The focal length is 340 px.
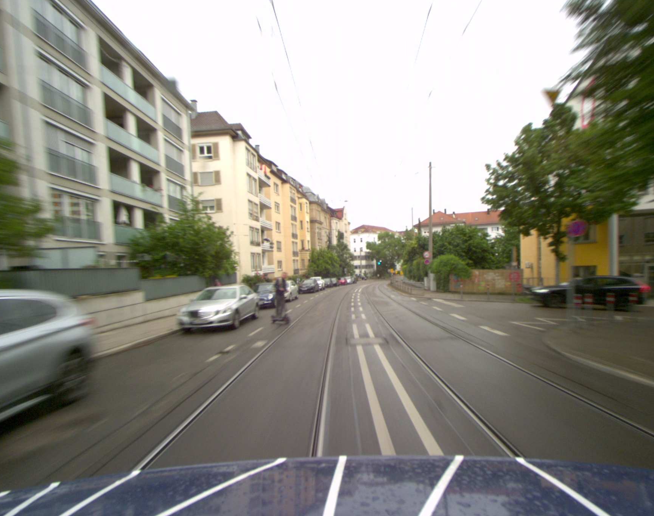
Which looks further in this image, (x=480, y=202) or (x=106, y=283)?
(x=480, y=202)

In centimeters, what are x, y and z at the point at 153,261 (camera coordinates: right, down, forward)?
(-958, 26, 1978)

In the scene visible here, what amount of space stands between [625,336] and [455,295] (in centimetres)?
1483

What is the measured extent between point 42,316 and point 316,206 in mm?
67820

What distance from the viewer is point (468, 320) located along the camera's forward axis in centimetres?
1253

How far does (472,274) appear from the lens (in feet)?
78.4

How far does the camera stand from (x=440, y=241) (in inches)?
1272

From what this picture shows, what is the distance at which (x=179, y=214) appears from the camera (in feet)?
75.4

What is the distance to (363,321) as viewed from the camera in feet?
42.0

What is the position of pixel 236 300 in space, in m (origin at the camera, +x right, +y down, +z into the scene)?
(-3.16, 1.54, 12.31)

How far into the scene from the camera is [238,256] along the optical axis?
3561cm

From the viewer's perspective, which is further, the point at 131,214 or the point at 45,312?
the point at 131,214

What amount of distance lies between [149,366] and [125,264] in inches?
588

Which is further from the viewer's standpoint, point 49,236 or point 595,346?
point 49,236

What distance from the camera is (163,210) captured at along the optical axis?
24254mm

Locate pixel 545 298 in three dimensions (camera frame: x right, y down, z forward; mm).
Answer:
(10901, 2046, 16506)

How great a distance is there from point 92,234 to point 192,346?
38.7 ft

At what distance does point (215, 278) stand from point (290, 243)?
30174 millimetres

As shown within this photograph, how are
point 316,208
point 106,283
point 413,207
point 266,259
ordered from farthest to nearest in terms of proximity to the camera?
1. point 316,208
2. point 413,207
3. point 266,259
4. point 106,283

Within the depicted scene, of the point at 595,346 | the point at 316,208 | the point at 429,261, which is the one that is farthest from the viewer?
the point at 316,208

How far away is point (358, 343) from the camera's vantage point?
8905mm

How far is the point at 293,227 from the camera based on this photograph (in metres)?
55.6

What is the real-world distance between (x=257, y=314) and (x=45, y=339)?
991 cm
